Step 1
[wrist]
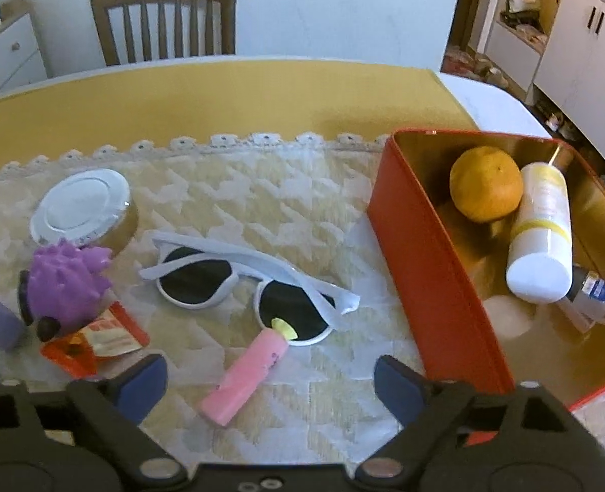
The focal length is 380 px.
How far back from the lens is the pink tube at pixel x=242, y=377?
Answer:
16.8cm
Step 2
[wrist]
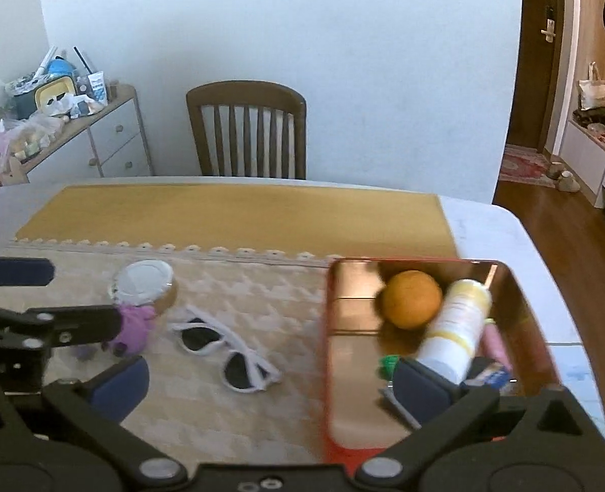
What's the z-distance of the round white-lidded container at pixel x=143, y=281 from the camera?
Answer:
37.8cm
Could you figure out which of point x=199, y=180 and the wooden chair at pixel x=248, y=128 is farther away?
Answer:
The wooden chair at pixel x=248, y=128
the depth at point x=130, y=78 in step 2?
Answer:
113.1cm
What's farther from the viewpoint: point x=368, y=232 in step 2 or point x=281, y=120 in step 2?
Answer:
Point x=281, y=120 in step 2
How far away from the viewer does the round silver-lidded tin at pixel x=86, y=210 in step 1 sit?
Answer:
21.2cm
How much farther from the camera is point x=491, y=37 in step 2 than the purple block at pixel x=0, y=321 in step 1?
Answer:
77.0cm
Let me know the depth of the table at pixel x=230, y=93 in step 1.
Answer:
35.0cm
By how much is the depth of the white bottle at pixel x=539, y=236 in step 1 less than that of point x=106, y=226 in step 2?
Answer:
31.3cm
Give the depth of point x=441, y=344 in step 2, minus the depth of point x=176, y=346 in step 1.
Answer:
8.6cm
